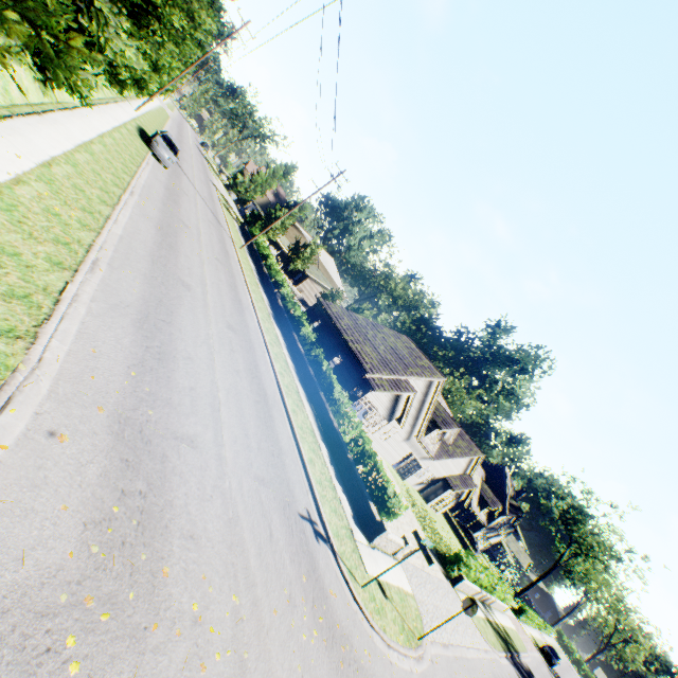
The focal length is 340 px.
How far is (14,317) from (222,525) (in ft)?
16.8

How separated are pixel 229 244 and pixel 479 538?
181ft

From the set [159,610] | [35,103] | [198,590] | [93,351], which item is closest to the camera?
[159,610]

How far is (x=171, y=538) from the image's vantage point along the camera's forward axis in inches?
215

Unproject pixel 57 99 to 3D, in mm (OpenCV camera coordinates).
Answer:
(-11136, -9500, 13422)

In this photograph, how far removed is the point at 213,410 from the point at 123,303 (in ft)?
11.7

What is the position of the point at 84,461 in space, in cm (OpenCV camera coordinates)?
(-374, 180, 498)

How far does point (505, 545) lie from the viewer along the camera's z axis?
72.2m

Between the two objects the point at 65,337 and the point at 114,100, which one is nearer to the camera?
the point at 65,337

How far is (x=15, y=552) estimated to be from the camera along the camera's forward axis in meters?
3.64

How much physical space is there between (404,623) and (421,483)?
81.3 feet

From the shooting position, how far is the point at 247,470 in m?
8.77

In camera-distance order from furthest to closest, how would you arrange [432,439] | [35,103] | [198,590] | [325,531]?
1. [432,439]
2. [35,103]
3. [325,531]
4. [198,590]

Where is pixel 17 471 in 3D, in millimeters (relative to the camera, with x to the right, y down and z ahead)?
(-3920, 1621, 4133)

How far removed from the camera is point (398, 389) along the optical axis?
22.2 metres

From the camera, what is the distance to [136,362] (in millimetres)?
7543

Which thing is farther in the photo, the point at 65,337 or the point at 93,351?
the point at 93,351

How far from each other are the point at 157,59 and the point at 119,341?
21667 mm

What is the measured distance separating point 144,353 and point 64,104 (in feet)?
42.9

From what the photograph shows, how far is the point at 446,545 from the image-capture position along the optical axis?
29.6 m

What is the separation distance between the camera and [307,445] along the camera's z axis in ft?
45.3

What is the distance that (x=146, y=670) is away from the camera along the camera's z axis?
4.03 meters

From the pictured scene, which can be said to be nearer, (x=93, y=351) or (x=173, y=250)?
(x=93, y=351)
